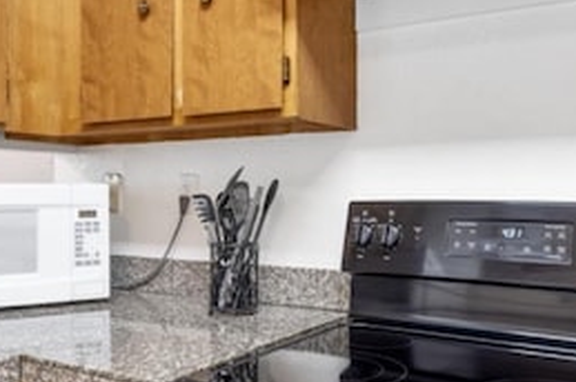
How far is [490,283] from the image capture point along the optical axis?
1254mm

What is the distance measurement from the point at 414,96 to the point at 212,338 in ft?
2.42

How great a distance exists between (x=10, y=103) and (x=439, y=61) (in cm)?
106

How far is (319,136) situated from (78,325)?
735 mm

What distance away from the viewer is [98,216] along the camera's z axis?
1.67 m

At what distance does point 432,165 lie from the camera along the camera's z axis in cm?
145

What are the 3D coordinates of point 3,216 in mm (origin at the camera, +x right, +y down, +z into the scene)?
(-685, 66, 1546)

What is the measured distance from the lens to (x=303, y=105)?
53.4 inches

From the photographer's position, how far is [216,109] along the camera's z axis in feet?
4.67

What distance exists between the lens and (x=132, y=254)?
1.94 m

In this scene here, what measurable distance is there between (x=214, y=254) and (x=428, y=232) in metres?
0.52

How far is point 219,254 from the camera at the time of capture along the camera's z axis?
1519mm

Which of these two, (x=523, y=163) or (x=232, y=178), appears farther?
(x=232, y=178)

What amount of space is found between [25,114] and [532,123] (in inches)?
48.6

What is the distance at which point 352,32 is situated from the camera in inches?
61.2

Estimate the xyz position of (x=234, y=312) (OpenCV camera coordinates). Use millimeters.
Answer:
(-124, 295, 1489)

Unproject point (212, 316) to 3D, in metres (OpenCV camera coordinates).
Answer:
(-0.18, 0.30, 1.47)

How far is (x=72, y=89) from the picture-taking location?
66.3 inches

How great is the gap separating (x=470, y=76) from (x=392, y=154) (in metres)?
0.26

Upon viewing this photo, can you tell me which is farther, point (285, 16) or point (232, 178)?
point (232, 178)
